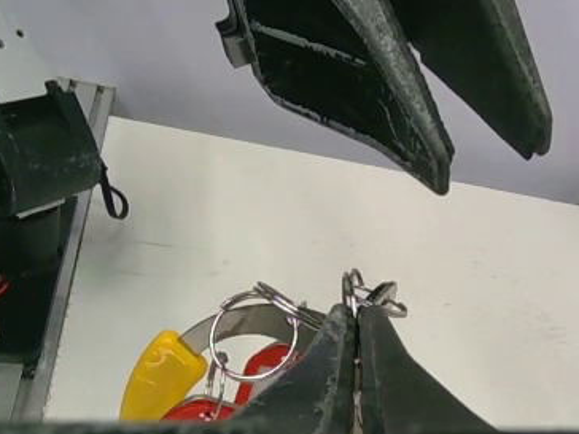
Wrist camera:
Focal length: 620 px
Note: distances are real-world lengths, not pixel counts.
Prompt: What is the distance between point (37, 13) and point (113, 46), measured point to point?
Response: 8 cm

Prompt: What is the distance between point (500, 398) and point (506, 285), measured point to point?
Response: 17 cm

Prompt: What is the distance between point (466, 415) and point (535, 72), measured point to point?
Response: 10 cm

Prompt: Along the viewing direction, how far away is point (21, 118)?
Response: 42 cm

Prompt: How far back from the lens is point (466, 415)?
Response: 8 cm

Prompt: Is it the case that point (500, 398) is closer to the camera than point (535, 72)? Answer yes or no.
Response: no

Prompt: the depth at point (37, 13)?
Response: 71 cm

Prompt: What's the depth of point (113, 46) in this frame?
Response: 74 cm

